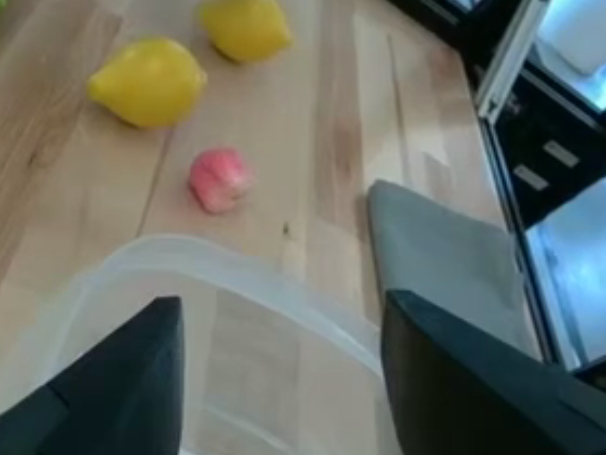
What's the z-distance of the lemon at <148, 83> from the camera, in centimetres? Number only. 32.4
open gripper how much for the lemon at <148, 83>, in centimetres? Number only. 4.6
